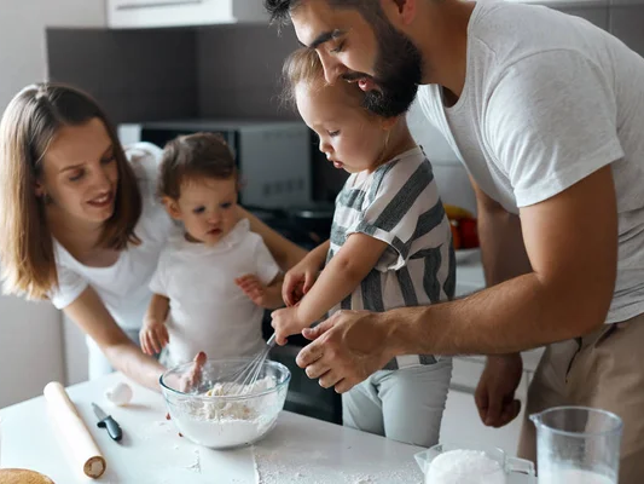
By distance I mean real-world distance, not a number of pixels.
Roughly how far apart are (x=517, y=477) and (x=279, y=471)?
1.10 ft

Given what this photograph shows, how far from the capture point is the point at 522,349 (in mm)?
1174

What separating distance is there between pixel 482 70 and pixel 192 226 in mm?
749

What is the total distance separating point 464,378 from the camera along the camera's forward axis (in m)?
2.11

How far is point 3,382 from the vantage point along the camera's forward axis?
104 inches

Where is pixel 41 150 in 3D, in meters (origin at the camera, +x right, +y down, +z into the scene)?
(-0.56, -0.18, 1.71)

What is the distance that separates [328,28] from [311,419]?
642 millimetres

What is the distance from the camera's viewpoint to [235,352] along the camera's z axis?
1.72 m

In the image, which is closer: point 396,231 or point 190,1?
point 396,231

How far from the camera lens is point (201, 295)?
5.60ft

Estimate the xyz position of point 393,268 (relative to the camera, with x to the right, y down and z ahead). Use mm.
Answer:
(119, 43, 1429)

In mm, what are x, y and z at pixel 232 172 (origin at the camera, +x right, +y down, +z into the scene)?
(-179, -139, 1707)

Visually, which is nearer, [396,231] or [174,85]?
[396,231]

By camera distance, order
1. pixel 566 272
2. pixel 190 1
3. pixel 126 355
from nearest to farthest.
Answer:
1. pixel 566 272
2. pixel 126 355
3. pixel 190 1

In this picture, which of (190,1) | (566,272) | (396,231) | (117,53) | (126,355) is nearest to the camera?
(566,272)

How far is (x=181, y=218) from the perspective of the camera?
5.71ft

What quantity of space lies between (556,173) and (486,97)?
0.16 metres

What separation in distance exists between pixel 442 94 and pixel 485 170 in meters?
0.15

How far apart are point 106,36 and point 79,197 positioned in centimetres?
131

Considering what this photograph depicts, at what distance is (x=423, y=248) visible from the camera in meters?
1.45

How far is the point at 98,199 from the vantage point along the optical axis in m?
1.73

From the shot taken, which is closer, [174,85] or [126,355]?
[126,355]

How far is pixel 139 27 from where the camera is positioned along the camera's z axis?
2632mm
